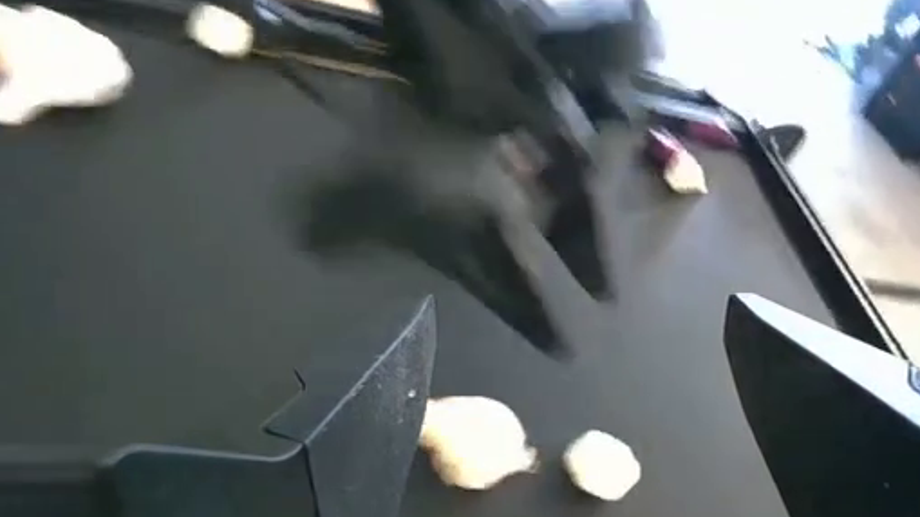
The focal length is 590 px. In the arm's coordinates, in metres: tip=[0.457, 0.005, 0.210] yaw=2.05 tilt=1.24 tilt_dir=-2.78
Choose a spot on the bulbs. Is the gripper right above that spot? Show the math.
Bulbs: at (474, 443)
Spot straight below the gripper: below the picture
Error right in the picture ≈ 0.016 m
Error up in the picture ≈ 0.082 m
Picture right, in the arm's axes = (cos(yaw), sin(yaw)) = (cos(2.05), sin(2.05)) = (-0.461, 0.887)
Picture up, in the arm's axes = (-sin(yaw), cos(yaw)) = (-0.887, -0.461)
Move = error right * picture right + error up * picture up = 0.016 * (-0.461, 0.887) + 0.082 * (-0.887, -0.461) = (-0.080, -0.024) m
Target = tip + move = (0.457, 0.005) + (-0.080, -0.024) = (0.377, -0.019) m
Distance to move = sqrt((-0.080)^2 + (-0.024)^2) = 0.084 m
Lined up (within 0.02 m)? 0.084 >= 0.02, so no
